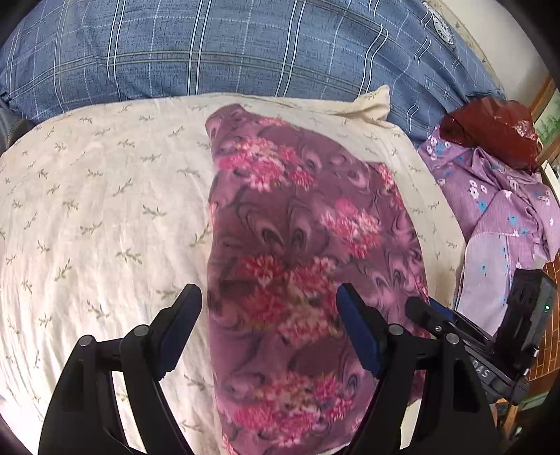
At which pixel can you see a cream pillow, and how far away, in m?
(105, 217), 0.160 m

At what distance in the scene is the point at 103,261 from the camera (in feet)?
0.47

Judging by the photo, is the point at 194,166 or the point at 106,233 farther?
the point at 194,166

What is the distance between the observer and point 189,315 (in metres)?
0.09

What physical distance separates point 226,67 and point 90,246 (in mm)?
321

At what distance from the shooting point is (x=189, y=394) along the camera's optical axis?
122 millimetres

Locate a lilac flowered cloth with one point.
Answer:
(507,210)

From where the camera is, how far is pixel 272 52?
0.27 metres

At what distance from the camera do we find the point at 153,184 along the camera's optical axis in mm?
191

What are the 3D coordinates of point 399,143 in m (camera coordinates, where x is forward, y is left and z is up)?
(0.333, -0.244, 0.163)

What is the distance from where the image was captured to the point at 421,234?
256mm

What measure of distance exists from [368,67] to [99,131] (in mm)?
463

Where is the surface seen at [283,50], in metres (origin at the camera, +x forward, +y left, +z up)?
(0.269, -0.022, 0.298)

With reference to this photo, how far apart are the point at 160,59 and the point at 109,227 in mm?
284

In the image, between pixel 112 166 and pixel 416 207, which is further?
pixel 416 207

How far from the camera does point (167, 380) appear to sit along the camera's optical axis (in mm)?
122

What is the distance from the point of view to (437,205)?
29.5 centimetres

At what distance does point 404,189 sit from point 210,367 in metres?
0.35

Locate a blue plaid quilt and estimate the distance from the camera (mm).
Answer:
(245, 45), 253 mm
